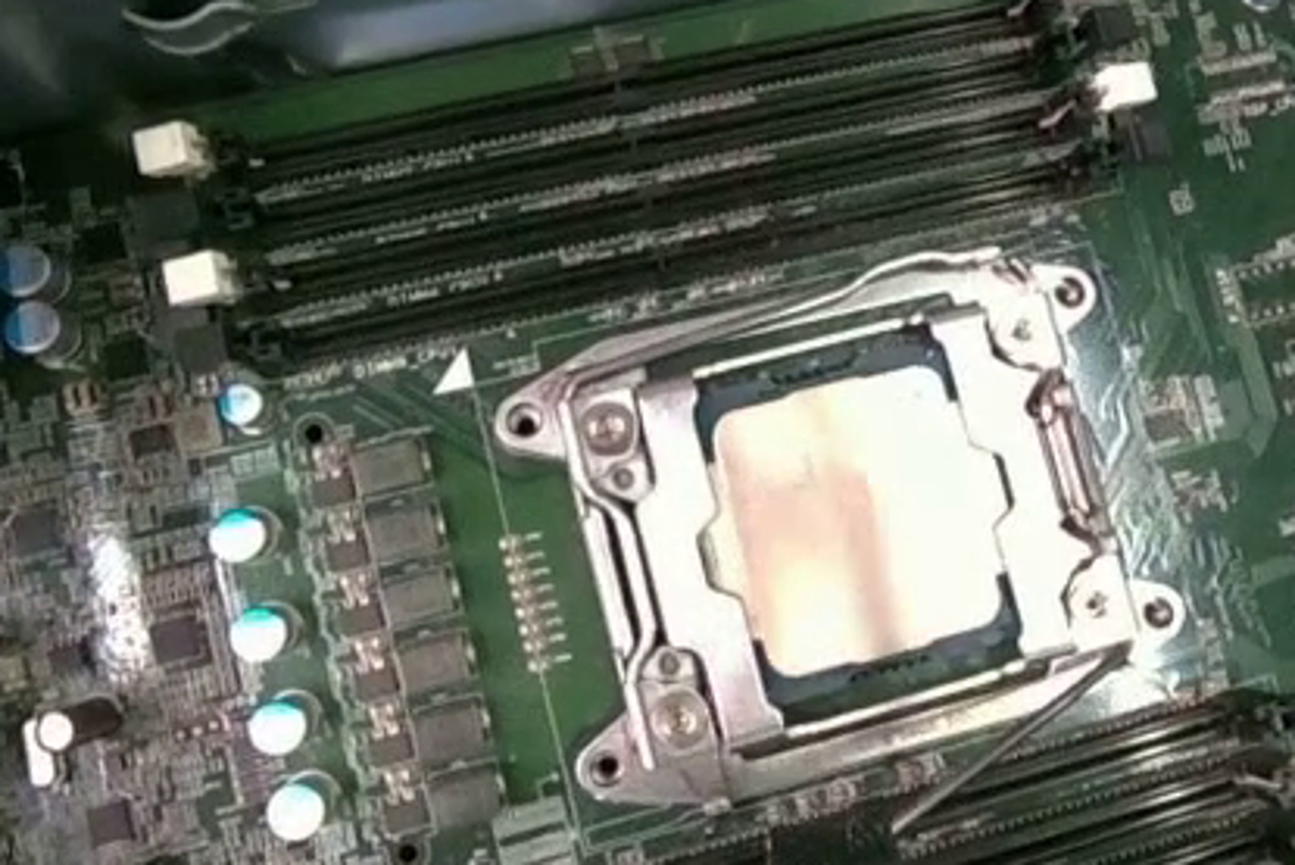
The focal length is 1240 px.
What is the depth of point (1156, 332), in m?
0.21
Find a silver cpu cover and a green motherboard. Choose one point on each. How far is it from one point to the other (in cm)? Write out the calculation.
Silver cpu cover: pixel (847, 479), depth ≈ 19.6 cm
Green motherboard: pixel (659, 423), depth ≈ 19.5 cm
Difference in the image plane ≈ 3.1 cm
Depth difference = 19.6 − 19.5 = 0.1 cm
Total distance = √(difference in the image plane² + depth difference²) = √(3.1² + 0.1²) = 3.1 cm
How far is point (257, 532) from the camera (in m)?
0.18
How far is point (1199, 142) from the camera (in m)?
0.22
